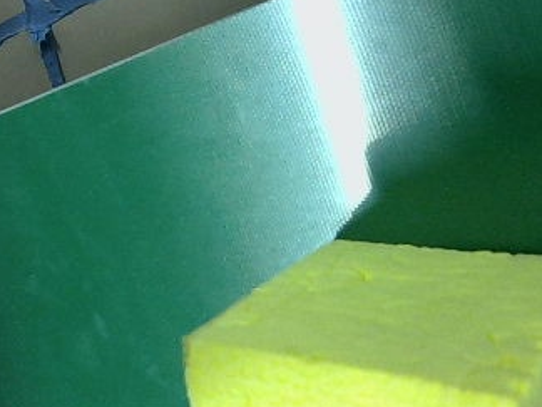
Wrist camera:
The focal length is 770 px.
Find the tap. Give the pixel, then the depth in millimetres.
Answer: This image doesn't seem to have a tap in it.
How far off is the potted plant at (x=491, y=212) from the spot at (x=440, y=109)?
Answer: I can't answer that: there isn't a potted plant in the photo.
How far is the yellow block at (x=403, y=401) from me, looking through this camera?
Answer: Somewhere near 120 mm.
Camera distance of the spot at (x=25, y=133)?
Answer: It's about 223 mm away.
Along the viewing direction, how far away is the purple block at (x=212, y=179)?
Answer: I don't see a purple block.
